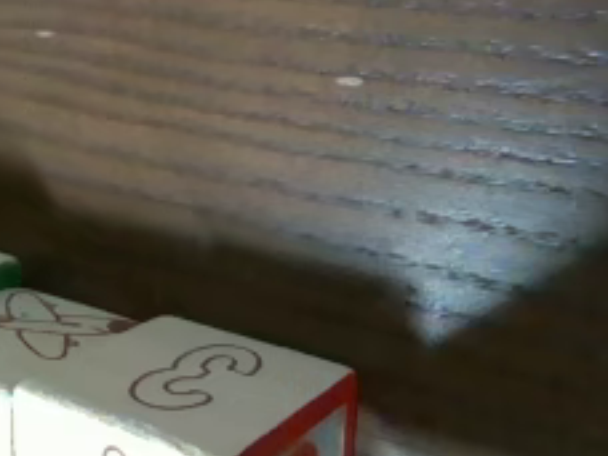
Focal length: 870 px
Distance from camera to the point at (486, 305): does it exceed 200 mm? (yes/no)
No.
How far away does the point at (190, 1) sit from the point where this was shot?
111 mm.
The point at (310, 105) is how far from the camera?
105 mm.
